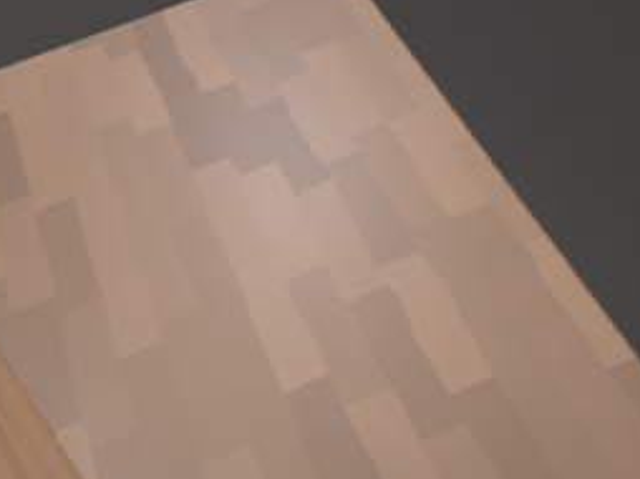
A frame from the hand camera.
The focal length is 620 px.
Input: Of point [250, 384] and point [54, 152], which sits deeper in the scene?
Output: point [54, 152]
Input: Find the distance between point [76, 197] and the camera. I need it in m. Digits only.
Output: 0.224
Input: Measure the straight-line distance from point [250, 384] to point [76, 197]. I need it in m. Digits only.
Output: 0.099
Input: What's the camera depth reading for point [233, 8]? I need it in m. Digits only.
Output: 0.275
